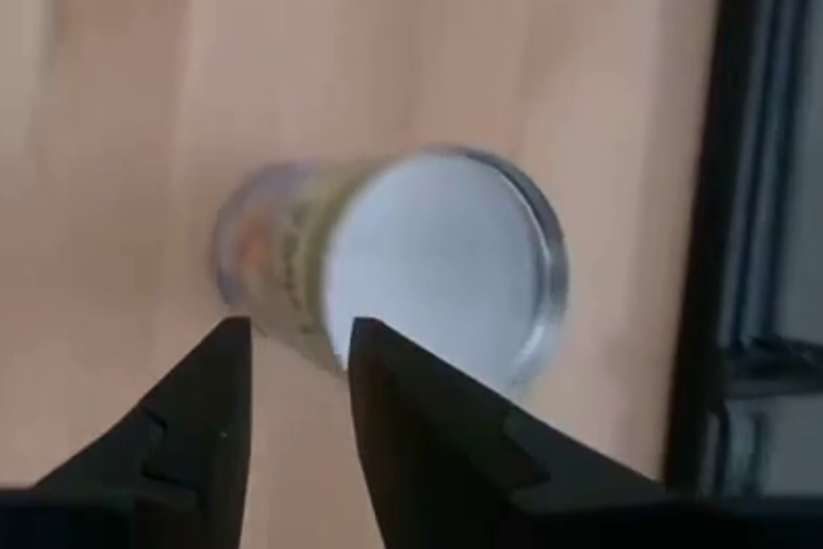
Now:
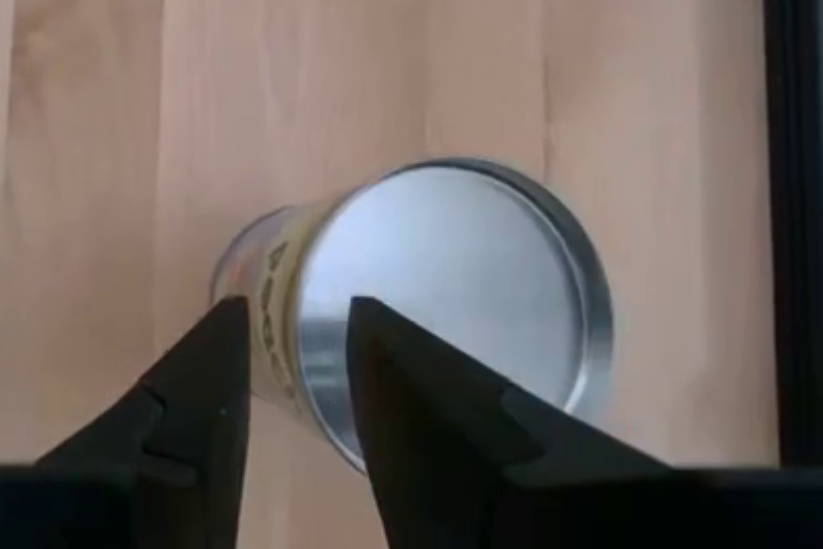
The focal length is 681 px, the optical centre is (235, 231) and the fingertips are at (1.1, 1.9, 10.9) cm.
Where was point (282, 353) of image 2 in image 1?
[312, 296]
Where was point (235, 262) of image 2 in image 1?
[246, 210]
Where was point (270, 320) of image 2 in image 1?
[293, 270]
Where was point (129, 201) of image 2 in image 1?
[150, 143]
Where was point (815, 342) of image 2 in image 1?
[712, 310]
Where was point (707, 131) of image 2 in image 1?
[654, 125]
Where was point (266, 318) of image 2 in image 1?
[288, 267]
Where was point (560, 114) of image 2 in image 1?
[534, 99]
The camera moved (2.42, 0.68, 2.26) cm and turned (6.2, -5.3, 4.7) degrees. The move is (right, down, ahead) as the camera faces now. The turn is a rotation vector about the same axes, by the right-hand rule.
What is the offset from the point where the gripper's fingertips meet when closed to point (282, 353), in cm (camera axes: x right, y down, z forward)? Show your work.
Same point in image 1: (312, 296)
Lens distortion: small
Corrected for the turn = (312, 296) rotated by (-6.2, 5.3, -4.7) degrees = (387, 364)
Shift in x = 387 − 282 = 105 px
Pixels from centre = 387 − 235 = 152 px
Depth = (focal length × move right − pixels from centre × move ahead) / shift = (681 × 2.42 − 152 × 2.26) / 105 = (1648.02 − 343.52) / 105 = 1304.5 / 105 = 12.4 cm
Right of the camera = (x − centre x) × depth / focal length = (282 − 235) × 12.4 / 681 = 0.9 cm
Down from the camera = (y − centre y) × depth / focal length = (353 − 231) × 12.4 / 681 = 2.2 cm
Offset = (right, down, depth) − fingertips = (0.9, 2.2, 12.4) − (1.1, 1.9, 10.9) = (-0.2, 0.3, 1.5) cm
Between the fingers? maybe
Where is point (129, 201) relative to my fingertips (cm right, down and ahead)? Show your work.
Same point in image 1: (150, 143)
Lens distortion: small
Corrected for the turn = (150, 143) rotated by (-6.2, 5.3, -4.7) degrees = (210, 222)
Shift in x = 210 − 129 = 81 px
Pixels from centre = 210 − 235 = -25 px
Depth = (focal length × move right − pixels from centre × move ahead) / shift = (681 × 2.42 − (-25) × 2.26) / 81 = (1648.02 − (-56.5)) / 81 = 1704.52 / 81 = 21.0 cm
Right of the camera = (x − centre x) × depth / focal length = (129 − 235) × 21.0 / 681 = -3.3 cm
Down from the camera = (y − centre y) × depth / focal length = (201 − 231) × 21.0 / 681 = -0.9 cm
Offset = (right, down, depth) − fingertips = (-3.3, -0.9, 21.0) − (1.1, 1.9, 10.9) = (-4.4, -2.8, 10.1) cm
Between the fingers? no
